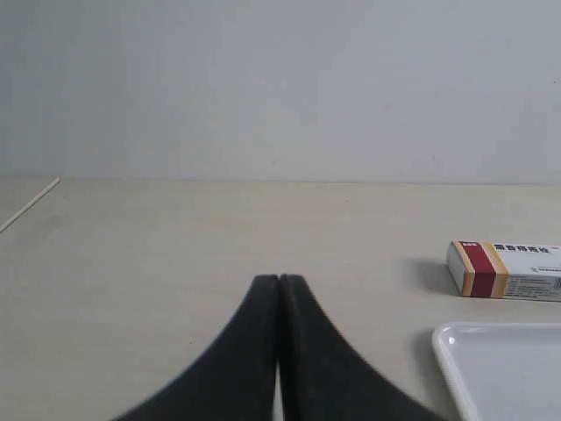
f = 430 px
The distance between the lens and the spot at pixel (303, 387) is 67 mm.
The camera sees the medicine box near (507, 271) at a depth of 443 mm.
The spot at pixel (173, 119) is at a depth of 679 mm.
